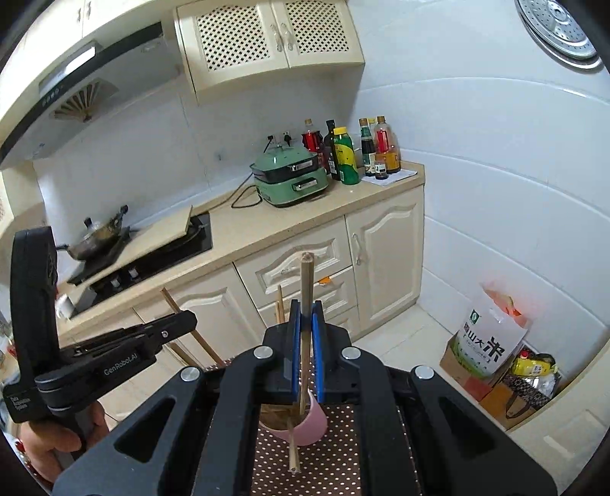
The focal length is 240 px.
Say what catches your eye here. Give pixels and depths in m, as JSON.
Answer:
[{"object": "pink cup", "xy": [310, 425], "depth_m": 0.234}]

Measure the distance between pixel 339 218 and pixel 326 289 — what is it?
11.25 inches

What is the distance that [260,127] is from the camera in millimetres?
1057

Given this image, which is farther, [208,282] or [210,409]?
[208,282]

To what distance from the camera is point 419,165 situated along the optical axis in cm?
85.3

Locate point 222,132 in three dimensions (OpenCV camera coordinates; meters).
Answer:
(-0.400, -0.570, 1.001)

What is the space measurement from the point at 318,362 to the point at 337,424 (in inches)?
12.67

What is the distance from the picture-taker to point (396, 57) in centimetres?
63.8

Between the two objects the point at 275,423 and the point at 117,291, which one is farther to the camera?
the point at 117,291

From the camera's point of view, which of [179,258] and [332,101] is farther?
[332,101]

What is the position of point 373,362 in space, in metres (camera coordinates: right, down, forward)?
(0.024, 0.039, 0.073)

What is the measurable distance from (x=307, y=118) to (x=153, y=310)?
1.129 m

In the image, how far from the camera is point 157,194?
1.002m

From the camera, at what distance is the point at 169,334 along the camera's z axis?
0.488 ft

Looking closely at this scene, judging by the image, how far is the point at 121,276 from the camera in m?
0.686

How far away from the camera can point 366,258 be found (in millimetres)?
916

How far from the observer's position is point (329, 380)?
0.229 feet

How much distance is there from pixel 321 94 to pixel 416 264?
102.2 centimetres
